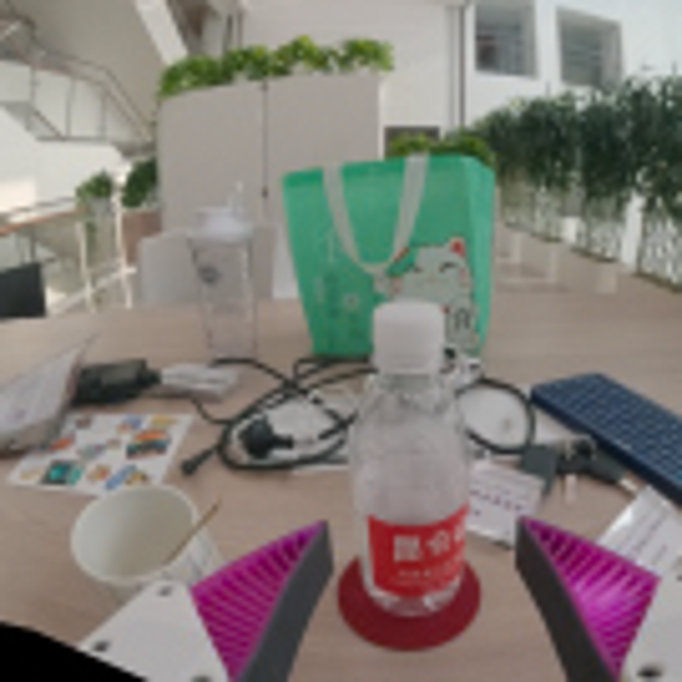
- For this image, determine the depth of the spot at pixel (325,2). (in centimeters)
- 525 centimeters
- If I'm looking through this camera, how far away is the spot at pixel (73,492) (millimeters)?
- 346 millimeters
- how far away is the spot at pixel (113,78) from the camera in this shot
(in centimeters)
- 411 centimeters
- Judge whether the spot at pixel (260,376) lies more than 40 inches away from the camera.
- No
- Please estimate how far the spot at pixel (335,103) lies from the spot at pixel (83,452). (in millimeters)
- 2671 millimeters
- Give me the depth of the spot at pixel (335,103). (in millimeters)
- 2526 millimeters
